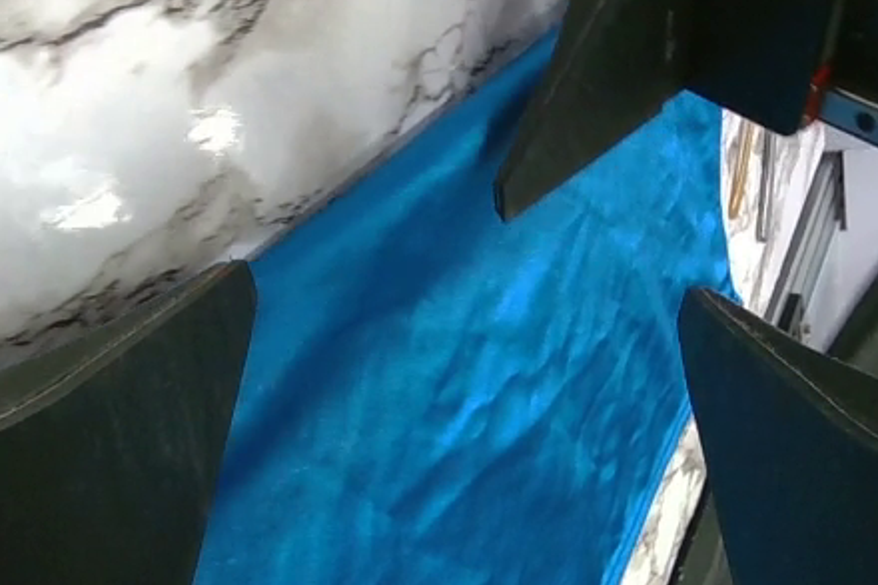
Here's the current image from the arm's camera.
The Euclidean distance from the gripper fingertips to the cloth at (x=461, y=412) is 3.7 inches.
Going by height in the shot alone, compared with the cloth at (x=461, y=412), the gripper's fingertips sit higher.
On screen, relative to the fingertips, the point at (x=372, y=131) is higher.
